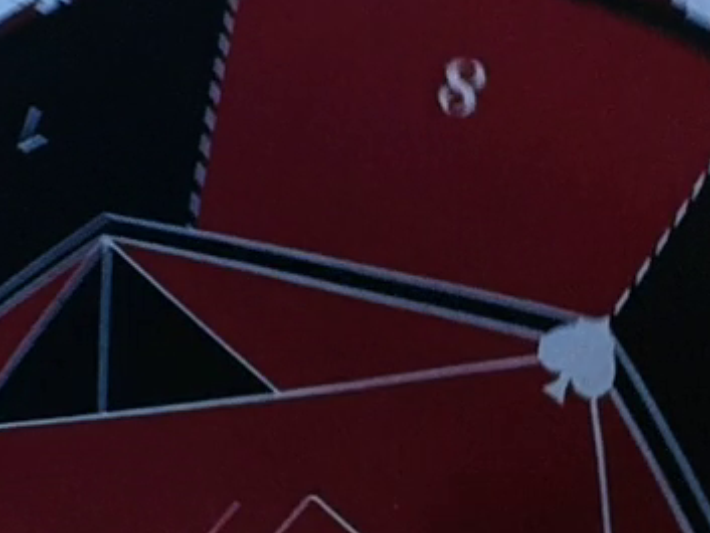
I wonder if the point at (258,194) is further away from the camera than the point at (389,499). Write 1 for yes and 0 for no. 1
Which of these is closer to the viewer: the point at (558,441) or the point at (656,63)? point at (558,441)
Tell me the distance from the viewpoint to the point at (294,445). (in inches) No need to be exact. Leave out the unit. 5
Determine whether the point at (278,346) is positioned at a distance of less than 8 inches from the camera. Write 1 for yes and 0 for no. 1
